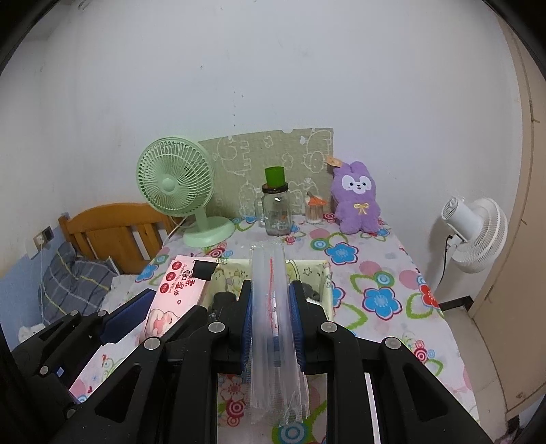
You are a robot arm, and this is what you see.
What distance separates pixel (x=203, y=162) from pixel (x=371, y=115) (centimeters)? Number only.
50.9
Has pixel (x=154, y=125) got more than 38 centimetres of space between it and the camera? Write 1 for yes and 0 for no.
1
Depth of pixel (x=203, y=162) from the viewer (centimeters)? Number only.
44.8
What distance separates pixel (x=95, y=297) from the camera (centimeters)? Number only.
64.4
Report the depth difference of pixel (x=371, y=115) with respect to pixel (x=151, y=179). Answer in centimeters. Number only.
7.6
